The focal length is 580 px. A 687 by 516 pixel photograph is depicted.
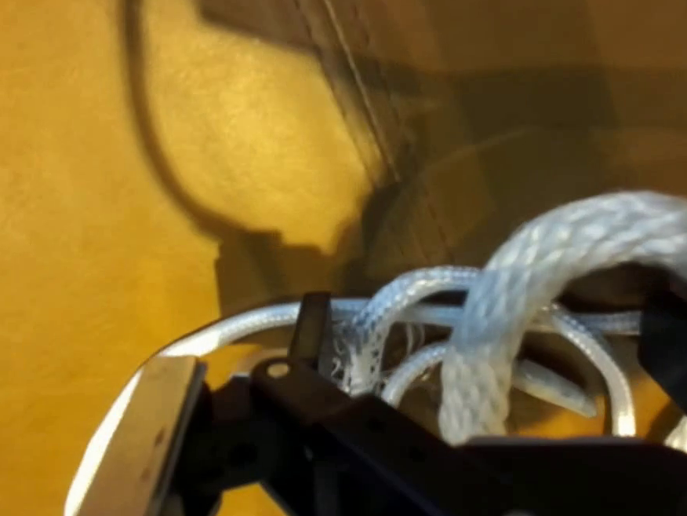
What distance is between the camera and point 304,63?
13.5cm

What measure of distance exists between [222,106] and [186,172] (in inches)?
0.78

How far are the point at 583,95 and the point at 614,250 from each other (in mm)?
37

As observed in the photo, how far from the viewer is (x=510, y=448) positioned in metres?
0.09

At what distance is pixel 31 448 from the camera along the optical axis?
188 millimetres

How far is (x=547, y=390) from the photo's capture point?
0.530 feet

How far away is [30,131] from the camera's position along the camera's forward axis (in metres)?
0.15

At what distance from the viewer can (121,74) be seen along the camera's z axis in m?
0.14

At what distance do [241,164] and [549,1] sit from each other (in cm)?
8.1

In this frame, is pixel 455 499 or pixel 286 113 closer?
pixel 455 499

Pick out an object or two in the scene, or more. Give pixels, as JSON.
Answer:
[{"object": "thick rope", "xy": [616, 230]}]

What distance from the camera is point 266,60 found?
0.14 metres

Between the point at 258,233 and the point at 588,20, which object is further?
the point at 258,233

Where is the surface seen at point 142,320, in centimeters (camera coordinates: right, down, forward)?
(-5.7, 1.7, 16.8)

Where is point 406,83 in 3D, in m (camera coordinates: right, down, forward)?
(0.015, -0.041, 0.133)

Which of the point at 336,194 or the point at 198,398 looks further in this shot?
the point at 336,194

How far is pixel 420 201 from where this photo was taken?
0.14 meters
